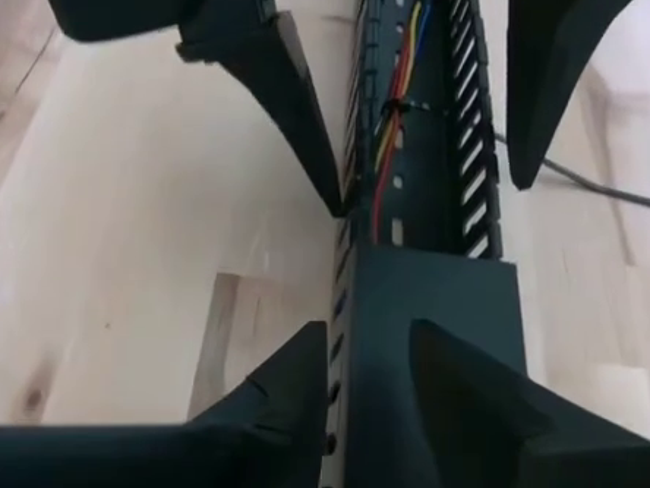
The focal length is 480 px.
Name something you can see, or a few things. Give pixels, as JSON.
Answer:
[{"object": "ziptie", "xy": [393, 106]}]

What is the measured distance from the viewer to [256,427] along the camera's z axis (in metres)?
0.058

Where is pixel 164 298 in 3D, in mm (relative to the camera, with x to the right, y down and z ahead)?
(-60, 20, 176)

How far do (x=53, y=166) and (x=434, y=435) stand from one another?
0.602ft

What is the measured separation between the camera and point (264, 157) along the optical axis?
0.210 meters

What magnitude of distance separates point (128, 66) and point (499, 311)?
19.8 cm

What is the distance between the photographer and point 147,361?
0.164 m

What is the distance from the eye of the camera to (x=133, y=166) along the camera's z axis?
7.87 inches

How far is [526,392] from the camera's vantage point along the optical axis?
2.68 inches

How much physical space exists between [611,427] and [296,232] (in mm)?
147

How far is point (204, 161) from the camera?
8.08 inches

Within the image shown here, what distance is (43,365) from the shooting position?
15.9cm

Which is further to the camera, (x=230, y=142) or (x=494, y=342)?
(x=230, y=142)

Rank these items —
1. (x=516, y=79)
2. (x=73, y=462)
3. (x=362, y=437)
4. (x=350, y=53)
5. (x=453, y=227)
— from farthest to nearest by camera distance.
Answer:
1. (x=350, y=53)
2. (x=453, y=227)
3. (x=516, y=79)
4. (x=362, y=437)
5. (x=73, y=462)

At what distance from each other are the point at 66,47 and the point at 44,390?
161 mm

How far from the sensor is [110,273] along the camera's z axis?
0.177m

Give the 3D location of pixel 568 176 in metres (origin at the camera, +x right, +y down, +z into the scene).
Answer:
(0.120, -0.033, 0.230)
